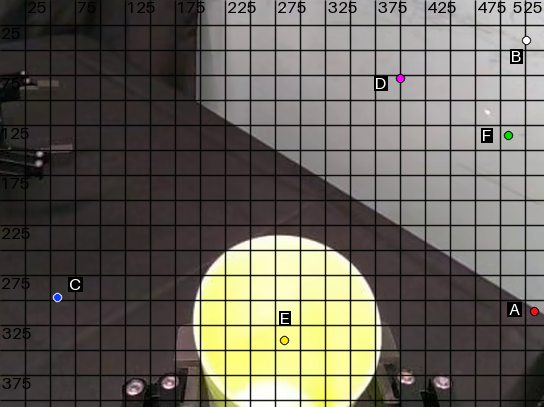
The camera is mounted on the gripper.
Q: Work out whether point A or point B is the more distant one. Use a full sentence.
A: In terms of distance to the camera, between point A and point B the larger belongs to point B.
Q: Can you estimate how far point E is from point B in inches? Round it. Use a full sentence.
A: The straight-line distance between point B and point E is 23in.
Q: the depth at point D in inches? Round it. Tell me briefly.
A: The distance from the camera to point D is 31in.
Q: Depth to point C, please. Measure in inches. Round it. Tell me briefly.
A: Measured from the camera, point C is 16in away.
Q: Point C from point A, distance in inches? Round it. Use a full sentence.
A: The distance of point C from point A is about 16in.
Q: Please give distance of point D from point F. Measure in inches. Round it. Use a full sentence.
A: The distance of point D from point F is about 7in.
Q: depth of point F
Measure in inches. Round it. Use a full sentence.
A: In this image, the depth of point F is roughly 27in.
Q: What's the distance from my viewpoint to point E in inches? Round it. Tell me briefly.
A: Point E sits 8in from the camera.
